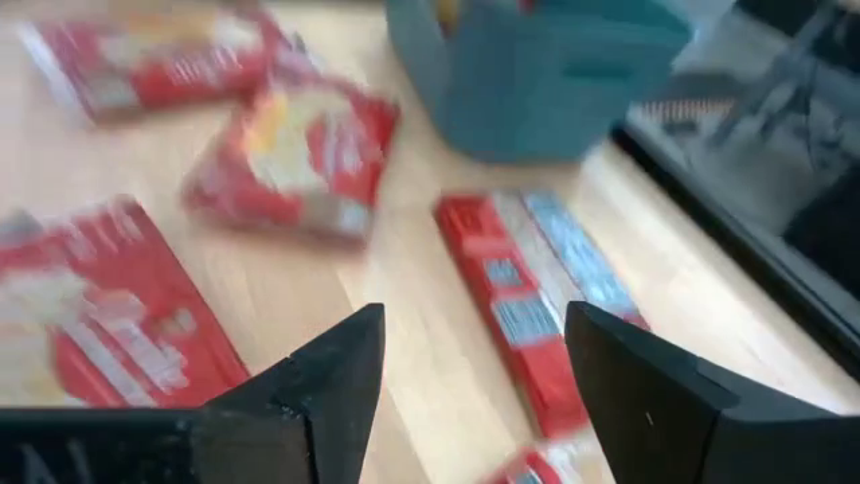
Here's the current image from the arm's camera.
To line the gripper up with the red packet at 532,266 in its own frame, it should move 5.0 cm to the right and 5.0 cm down.
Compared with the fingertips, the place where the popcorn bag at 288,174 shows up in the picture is higher.
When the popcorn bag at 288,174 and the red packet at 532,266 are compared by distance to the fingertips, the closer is the red packet.
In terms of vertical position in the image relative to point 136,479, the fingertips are further up.
